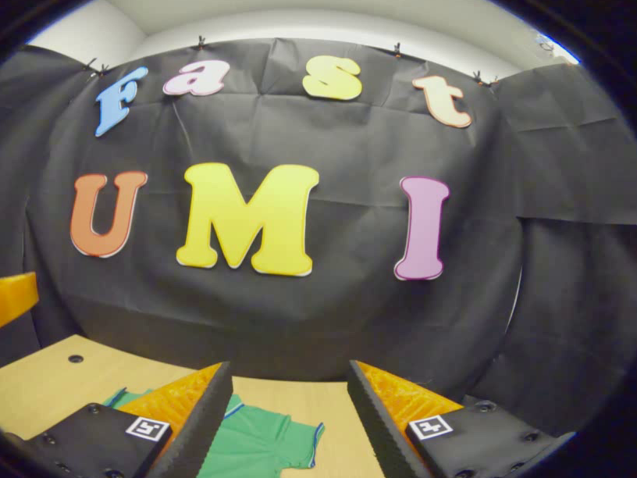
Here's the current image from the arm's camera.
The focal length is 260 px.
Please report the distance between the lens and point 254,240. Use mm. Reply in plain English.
Relative to the camera, point 254,240 sits at a depth of 604 mm.
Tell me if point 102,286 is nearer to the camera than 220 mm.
no
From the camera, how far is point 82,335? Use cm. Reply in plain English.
The estimated depth of point 82,335 from the camera is 50.1 cm.
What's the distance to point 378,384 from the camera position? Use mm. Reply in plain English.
Point 378,384 is at a depth of 102 mm.
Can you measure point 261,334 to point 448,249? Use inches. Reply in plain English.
The straight-line distance between point 261,334 and point 448,249 is 22.8 in.
